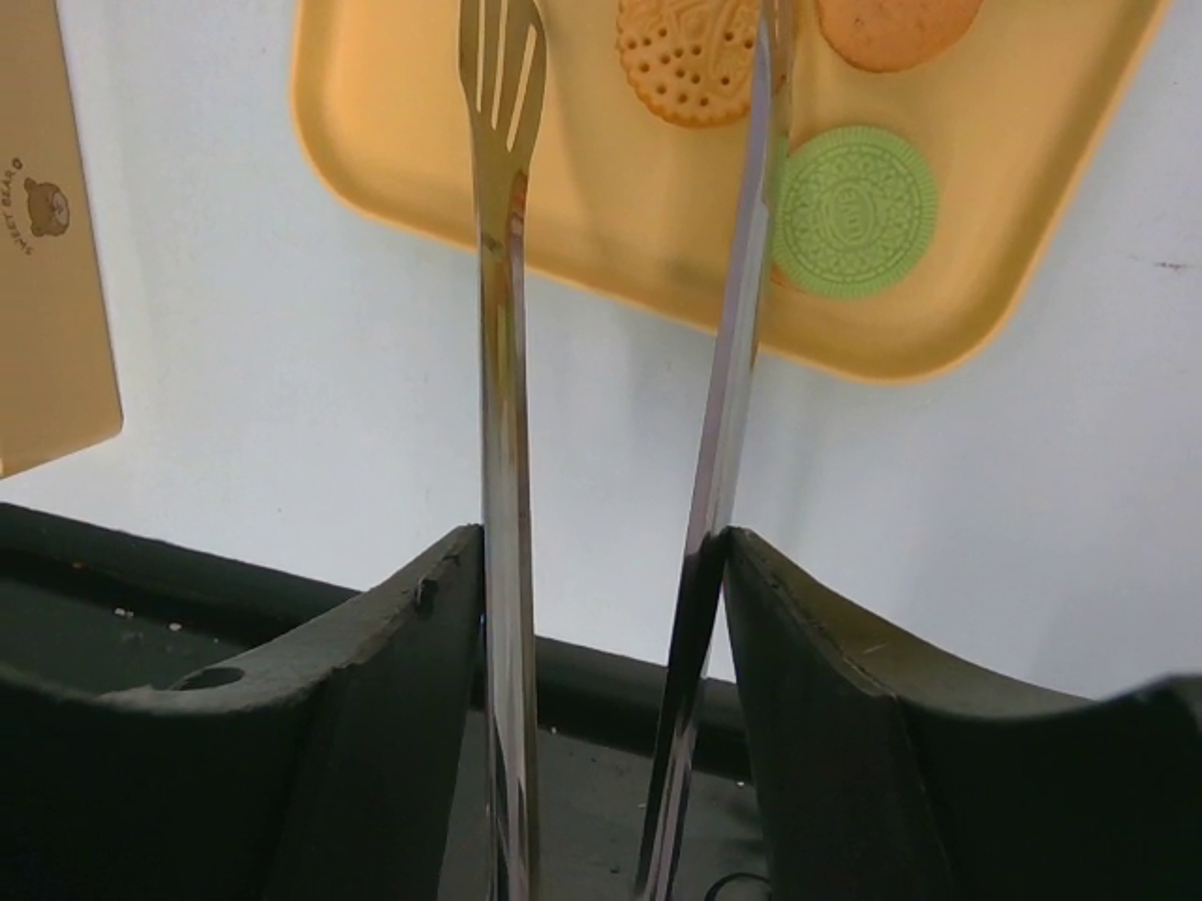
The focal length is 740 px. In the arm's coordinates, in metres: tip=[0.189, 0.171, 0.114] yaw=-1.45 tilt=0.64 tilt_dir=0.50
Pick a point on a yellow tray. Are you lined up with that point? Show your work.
Yellow tray: pixel (631, 192)
Where the gripper would land, going straight down: (686, 421)
Offset right in the picture: about -0.017 m
Offset up in the picture: about 0.071 m
Picture right, in the arm's axes = (cos(yaw), sin(yaw)) = (cos(-1.45), sin(-1.45)) = (0.121, -0.993)
Picture up, in the arm's axes = (-sin(yaw), cos(yaw)) = (0.993, 0.121)
Move = offset right * picture right + offset up * picture up = -0.017 * (0.121, -0.993) + 0.071 * (0.993, 0.121) = (0.068, 0.025) m
New position = tip + move = (0.189, 0.171) + (0.068, 0.025) = (0.257, 0.196) m
Distance to move = sqrt(0.068^2 + 0.025^2) = 0.072 m
Lined up (within 0.02 m)? 0.072 >= 0.02, so no
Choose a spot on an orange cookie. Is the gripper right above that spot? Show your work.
Orange cookie: pixel (883, 36)
Where the gripper would land, going straight down: (686, 421)
Offset right in the picture: about 0.050 m
Offset up in the picture: about 0.107 m
Picture right, in the arm's axes = (cos(yaw), sin(yaw)) = (cos(-1.45), sin(-1.45)) = (0.121, -0.993)
Picture up, in the arm's axes = (-sin(yaw), cos(yaw)) = (0.993, 0.121)
Move = offset right * picture right + offset up * picture up = 0.050 * (0.121, -0.993) + 0.107 * (0.993, 0.121) = (0.112, -0.037) m
New position = tip + move = (0.189, 0.171) + (0.112, -0.037) = (0.301, 0.134) m
Distance to move = sqrt(0.112^2 + (-0.037)^2) = 0.118 m
Lined up (within 0.02 m)? 0.118 >= 0.02, so no
